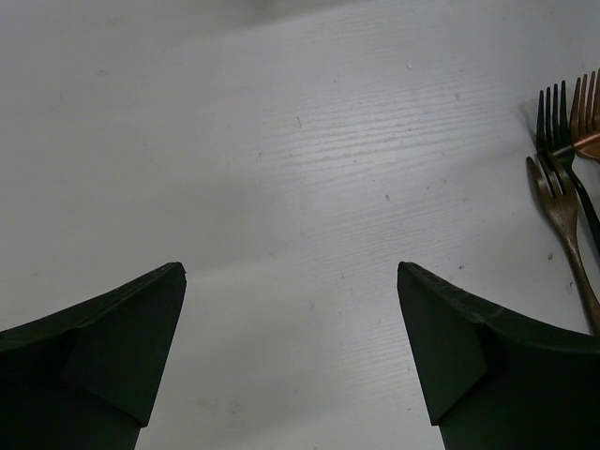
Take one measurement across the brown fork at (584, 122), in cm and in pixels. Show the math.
True span ~ 5.8 cm
Endpoints: (584, 75), (584, 157)
Span in the image = 157 - 75 = 82 px
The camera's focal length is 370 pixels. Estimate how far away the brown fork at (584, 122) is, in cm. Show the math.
Depth = focal length * true span / span in the image = 370 * 5.8 / 82 = 26.2 cm
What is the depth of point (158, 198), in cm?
24.2
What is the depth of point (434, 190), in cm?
26.0
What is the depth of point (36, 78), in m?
0.234
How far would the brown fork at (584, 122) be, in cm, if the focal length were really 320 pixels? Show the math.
Depth = focal length * true span / span in the image = 320 * 5.8 / 82 = 22.6 cm
